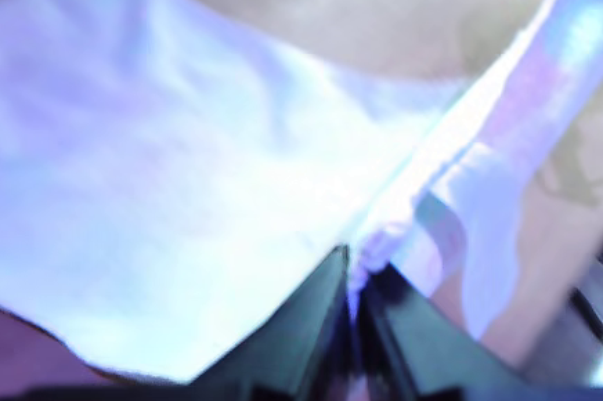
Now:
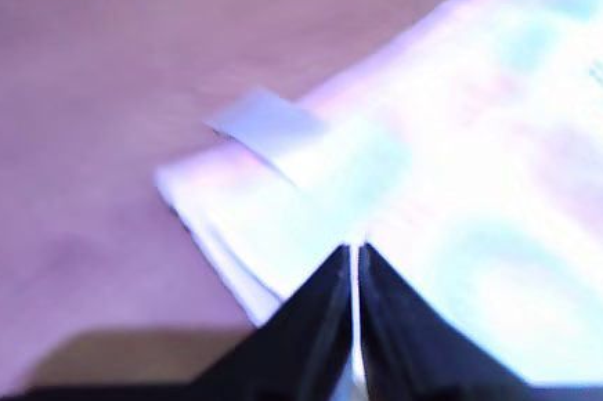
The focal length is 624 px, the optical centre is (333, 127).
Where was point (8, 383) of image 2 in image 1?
out of view
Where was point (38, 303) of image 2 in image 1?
out of view
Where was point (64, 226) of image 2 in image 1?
out of view
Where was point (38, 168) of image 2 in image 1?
out of view
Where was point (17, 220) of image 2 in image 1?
out of view
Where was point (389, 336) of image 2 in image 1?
on the gripper
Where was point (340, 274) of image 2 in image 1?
on the gripper
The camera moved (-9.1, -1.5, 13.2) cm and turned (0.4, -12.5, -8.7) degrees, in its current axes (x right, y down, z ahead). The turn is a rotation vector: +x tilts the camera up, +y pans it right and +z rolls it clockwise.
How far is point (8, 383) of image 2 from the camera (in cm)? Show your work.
Match in image 1: out of view, so can't triangulate
Depth by eye: about 18.6 cm
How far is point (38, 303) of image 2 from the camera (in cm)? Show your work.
Match in image 1: out of view, so can't triangulate
Depth by eye: about 20.2 cm
